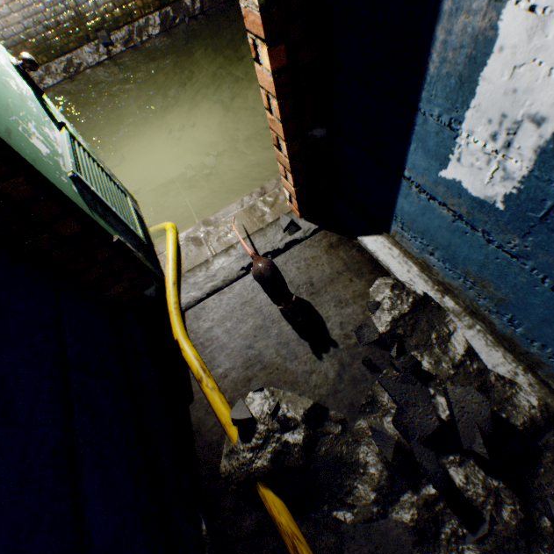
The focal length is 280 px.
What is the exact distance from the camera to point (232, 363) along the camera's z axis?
1665 millimetres

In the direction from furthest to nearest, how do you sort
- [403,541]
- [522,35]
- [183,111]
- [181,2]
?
[181,2] > [183,111] > [403,541] > [522,35]

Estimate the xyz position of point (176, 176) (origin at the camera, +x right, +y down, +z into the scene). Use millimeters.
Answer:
(-1226, -1221, 3413)

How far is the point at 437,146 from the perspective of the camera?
1.05m

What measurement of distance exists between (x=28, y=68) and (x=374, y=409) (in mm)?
2633

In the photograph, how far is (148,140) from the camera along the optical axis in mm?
3938

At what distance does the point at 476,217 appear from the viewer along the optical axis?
3.51 feet

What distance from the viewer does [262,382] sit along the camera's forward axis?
1.57m

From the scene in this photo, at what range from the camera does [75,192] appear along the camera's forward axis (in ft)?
4.52

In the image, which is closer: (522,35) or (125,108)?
(522,35)

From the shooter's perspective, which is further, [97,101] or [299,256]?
[97,101]

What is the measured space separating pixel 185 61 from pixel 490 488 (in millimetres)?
5896

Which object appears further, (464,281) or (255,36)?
(464,281)

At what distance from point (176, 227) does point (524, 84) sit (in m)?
2.14

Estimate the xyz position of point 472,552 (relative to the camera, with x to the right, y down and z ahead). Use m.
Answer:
(0.75, 1.06, 1.07)

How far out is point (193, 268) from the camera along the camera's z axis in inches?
80.2

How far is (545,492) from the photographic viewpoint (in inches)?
43.3

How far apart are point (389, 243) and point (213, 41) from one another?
4.88 metres

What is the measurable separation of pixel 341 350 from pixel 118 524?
1.18 meters

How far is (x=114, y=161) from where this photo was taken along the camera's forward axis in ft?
12.2

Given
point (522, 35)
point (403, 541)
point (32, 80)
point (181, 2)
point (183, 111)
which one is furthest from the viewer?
point (181, 2)

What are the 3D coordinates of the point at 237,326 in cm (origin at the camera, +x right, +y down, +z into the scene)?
(-25, 31, 177)

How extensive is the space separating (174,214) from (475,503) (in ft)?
9.50
